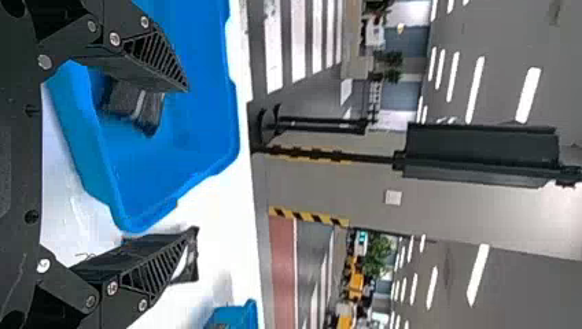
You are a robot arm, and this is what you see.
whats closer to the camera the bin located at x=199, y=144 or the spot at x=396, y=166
I'd say the bin located at x=199, y=144.

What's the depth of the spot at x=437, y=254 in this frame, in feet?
Estimated at 22.7 ft.

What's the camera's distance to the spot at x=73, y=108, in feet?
That's 0.8 ft.

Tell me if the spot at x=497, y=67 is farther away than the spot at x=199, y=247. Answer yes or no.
Yes.

